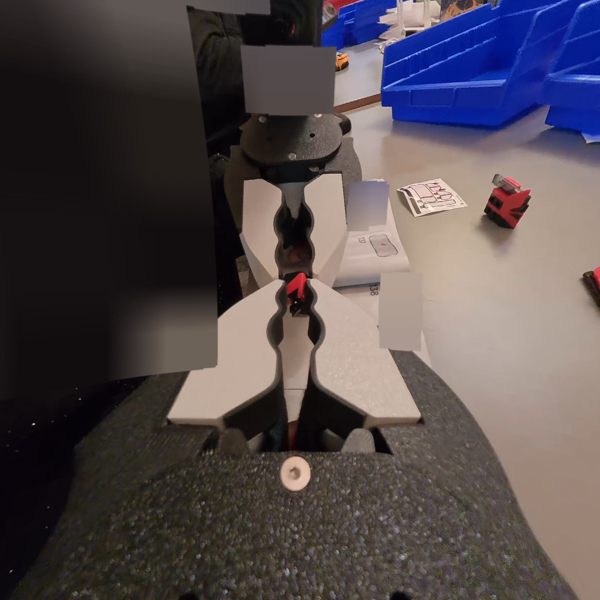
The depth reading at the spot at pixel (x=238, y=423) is 7 centimeters.
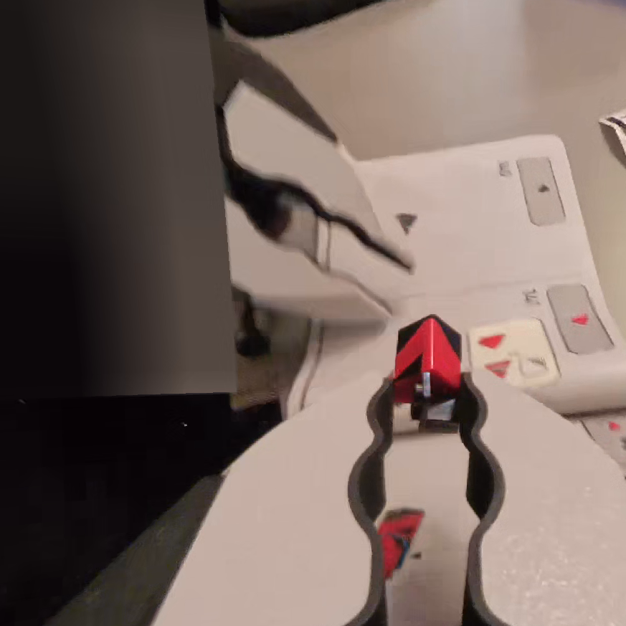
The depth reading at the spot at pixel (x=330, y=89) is 42 centimeters.
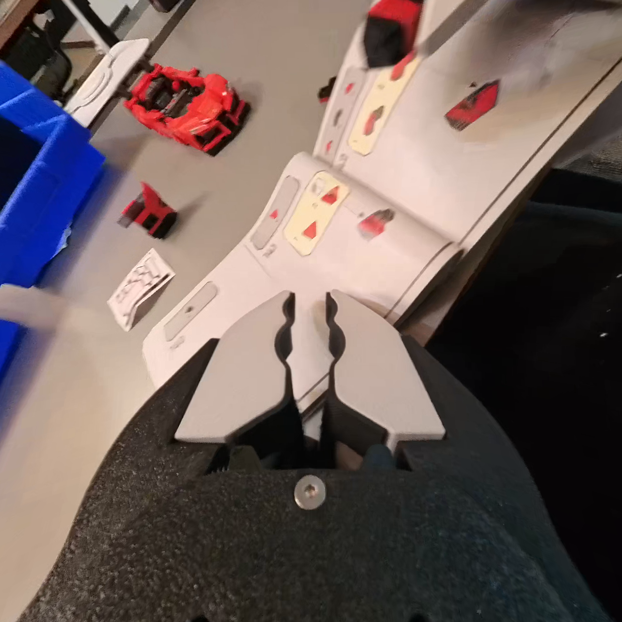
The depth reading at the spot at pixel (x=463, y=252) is 12 centimeters.
